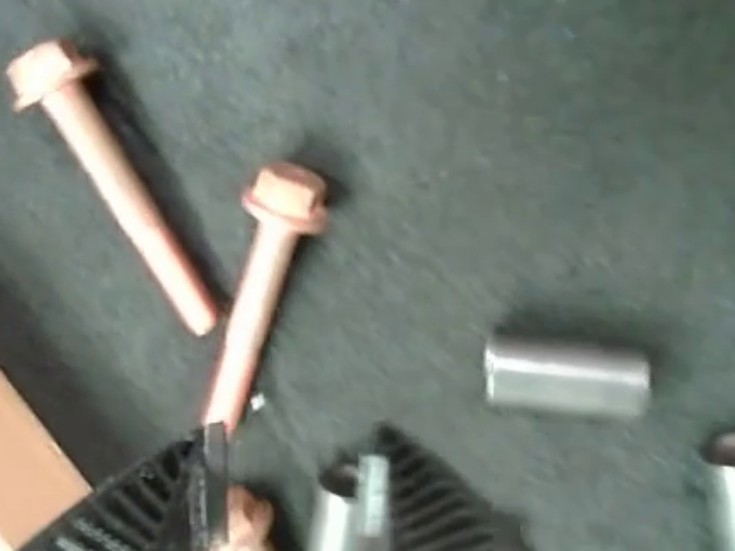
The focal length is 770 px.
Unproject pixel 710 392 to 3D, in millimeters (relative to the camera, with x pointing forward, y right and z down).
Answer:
(180, 76, 26)

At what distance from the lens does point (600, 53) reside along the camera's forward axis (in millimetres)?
155

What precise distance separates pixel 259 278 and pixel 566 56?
0.250 ft

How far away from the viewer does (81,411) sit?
0.20 metres

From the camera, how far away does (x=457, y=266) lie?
0.17m

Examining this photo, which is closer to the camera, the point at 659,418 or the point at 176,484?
the point at 176,484

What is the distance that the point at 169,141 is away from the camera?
0.17 m

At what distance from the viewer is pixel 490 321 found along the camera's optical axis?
7.02 inches

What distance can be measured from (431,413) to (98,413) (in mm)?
87

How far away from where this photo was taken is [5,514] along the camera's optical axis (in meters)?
0.17

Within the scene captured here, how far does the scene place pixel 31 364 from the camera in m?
0.19

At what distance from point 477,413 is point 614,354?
0.04 m

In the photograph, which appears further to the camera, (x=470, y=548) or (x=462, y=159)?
(x=462, y=159)

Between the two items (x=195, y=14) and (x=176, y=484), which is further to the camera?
(x=195, y=14)

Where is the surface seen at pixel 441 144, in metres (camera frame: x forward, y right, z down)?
(0.164, 0.015, -0.027)

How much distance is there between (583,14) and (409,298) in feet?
0.22

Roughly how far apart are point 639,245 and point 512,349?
0.110ft

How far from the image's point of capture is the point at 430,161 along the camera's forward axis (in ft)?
0.54

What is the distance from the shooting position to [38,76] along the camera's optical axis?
15.3 centimetres

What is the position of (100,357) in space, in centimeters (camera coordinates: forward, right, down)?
(19.0, -6.8, 2.1)

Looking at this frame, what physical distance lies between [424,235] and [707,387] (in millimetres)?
72
